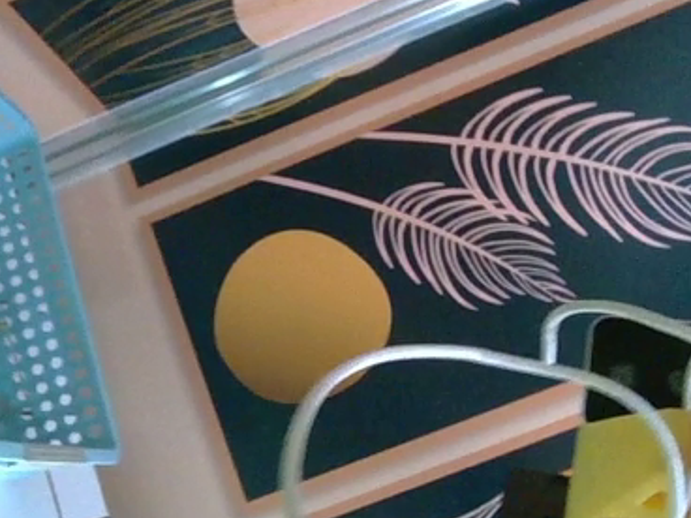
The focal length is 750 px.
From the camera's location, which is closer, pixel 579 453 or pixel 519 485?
pixel 579 453

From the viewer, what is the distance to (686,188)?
749 mm

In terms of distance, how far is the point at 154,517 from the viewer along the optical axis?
71.6 cm

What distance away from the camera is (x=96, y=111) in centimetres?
76.4

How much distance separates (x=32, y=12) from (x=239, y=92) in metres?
0.24

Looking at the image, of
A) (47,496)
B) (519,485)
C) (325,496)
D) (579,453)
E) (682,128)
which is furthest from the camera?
(682,128)

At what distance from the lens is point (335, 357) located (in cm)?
74.4

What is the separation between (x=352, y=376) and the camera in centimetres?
73.8

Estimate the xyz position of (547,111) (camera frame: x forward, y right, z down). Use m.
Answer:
(0.777, 0.203, -0.149)

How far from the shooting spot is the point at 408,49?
801mm

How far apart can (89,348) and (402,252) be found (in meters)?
0.34

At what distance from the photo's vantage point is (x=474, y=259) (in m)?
0.75

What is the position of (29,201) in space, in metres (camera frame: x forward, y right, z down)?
(0.580, -0.255, -0.046)

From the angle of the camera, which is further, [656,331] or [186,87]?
[186,87]

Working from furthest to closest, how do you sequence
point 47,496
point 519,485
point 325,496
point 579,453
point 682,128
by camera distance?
1. point 682,128
2. point 325,496
3. point 47,496
4. point 519,485
5. point 579,453

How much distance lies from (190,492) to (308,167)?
0.35 metres

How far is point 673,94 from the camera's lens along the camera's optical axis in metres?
0.77

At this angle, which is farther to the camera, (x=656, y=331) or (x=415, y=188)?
(x=415, y=188)

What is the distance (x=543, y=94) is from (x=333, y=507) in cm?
46.5

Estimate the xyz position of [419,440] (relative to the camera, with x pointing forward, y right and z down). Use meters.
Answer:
(0.721, 0.070, 0.175)

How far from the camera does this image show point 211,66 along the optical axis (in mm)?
773

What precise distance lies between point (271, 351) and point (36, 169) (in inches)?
11.47

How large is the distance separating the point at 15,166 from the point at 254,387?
1.024ft
